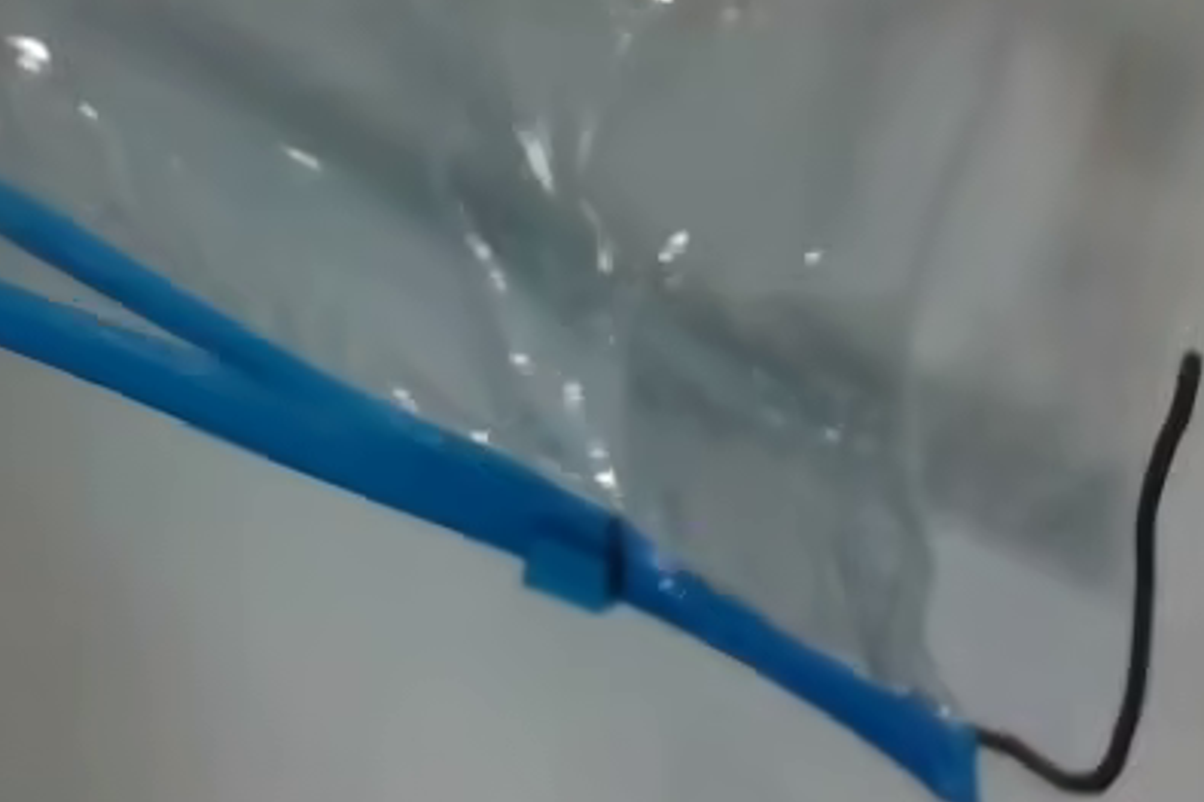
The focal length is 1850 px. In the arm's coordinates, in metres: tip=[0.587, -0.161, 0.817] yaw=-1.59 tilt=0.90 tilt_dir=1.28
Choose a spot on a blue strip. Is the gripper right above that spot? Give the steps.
Blue strip: pixel (513, 507)
Spot straight below the gripper: (1166, 502)
Error right in the image ≈ -0.062 m
Error up in the image ≈ -0.011 m
Image right, in the arm's axes = (cos(yaw), sin(yaw)) = (cos(-1.59), sin(-1.59)) = (-0.019, -1.000)
Image up, in the arm's axes = (-sin(yaw), cos(yaw)) = (1.000, -0.019)
Move = error right * image right + error up * image up = -0.062 * (-0.019, -1.000) + (-0.011) * (1.000, -0.019) = (-0.010, 0.062) m
Target = tip + move = (0.587, -0.161) + (-0.010, 0.062) = (0.577, -0.099) m
Distance to move = sqrt((-0.010)^2 + 0.062^2) = 0.063 m
Lined up (within 0.02 m)? 0.063 >= 0.02, so no
